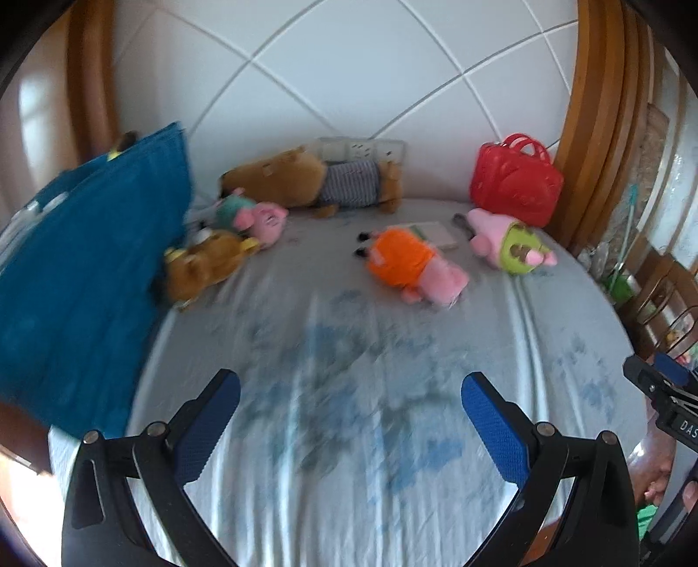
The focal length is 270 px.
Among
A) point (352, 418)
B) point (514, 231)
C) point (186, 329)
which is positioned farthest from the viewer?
point (514, 231)

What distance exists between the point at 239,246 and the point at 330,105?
474 millimetres

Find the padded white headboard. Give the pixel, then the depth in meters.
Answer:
[349, 87], 0.570 meters

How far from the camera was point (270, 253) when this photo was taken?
0.565 meters

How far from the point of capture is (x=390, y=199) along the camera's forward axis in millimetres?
684

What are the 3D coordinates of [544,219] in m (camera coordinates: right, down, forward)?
(0.662, -0.254, 0.701)

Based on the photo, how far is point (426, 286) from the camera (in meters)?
0.468

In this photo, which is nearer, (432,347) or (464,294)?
(432,347)

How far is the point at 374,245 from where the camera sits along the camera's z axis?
0.488 m

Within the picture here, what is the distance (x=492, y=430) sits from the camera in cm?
7.9

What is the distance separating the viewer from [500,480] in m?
0.260

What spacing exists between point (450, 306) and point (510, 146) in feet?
1.974

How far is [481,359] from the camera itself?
0.403m

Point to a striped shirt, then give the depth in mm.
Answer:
(350, 184), 641 mm

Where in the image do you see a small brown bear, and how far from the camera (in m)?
(205, 264), 0.398 m

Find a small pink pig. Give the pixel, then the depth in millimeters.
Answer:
(258, 216), 558 millimeters

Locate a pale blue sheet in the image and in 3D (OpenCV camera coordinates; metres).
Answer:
[349, 393], at (0.002, 0.138, 0.359)

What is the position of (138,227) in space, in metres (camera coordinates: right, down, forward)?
(-0.309, -0.099, 0.297)

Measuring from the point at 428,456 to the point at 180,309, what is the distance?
480mm

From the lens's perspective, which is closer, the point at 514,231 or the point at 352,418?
the point at 352,418

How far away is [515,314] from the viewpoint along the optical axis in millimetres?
475

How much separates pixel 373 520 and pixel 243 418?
8.59 inches

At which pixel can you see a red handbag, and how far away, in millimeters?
(517, 183), 630 millimeters
